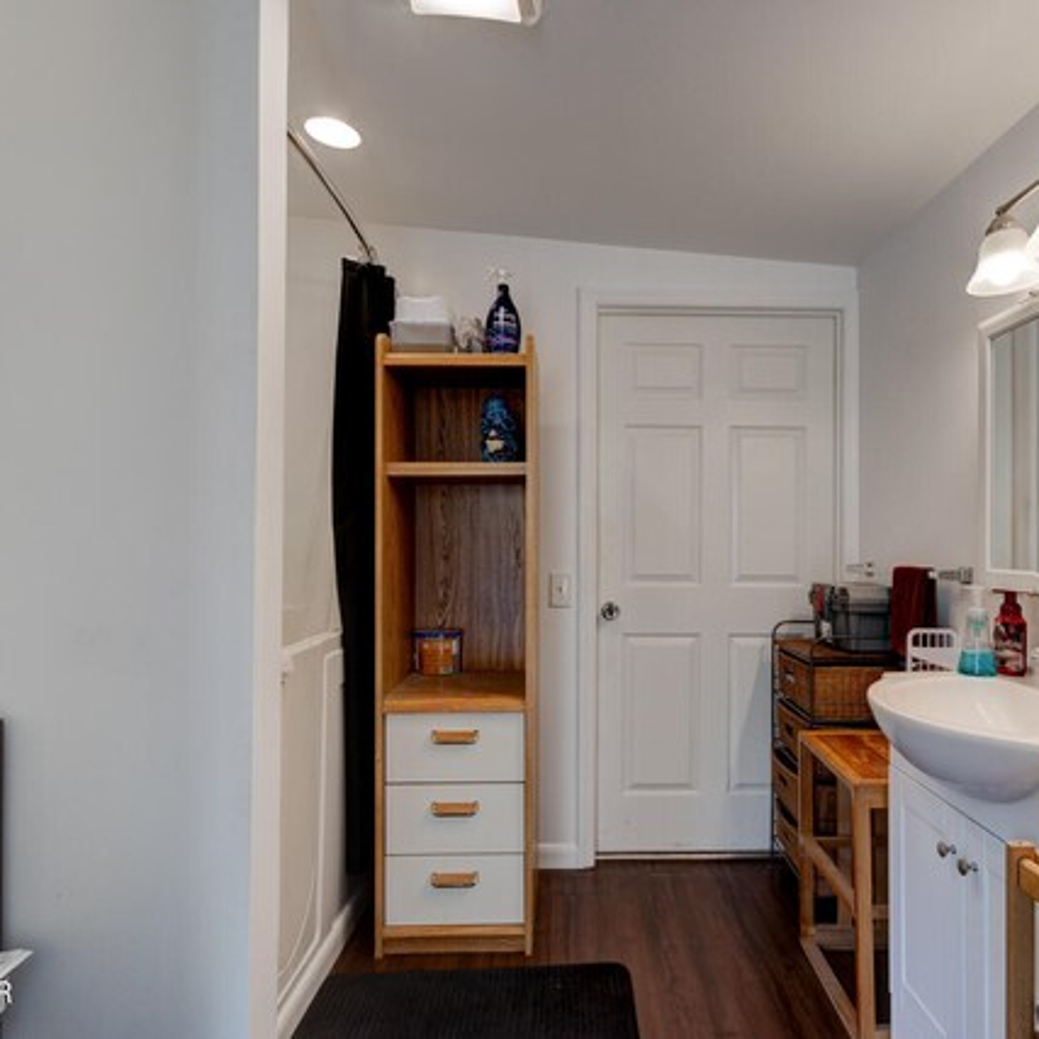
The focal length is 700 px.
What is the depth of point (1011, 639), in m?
1.64
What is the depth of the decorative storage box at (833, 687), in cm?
209.0
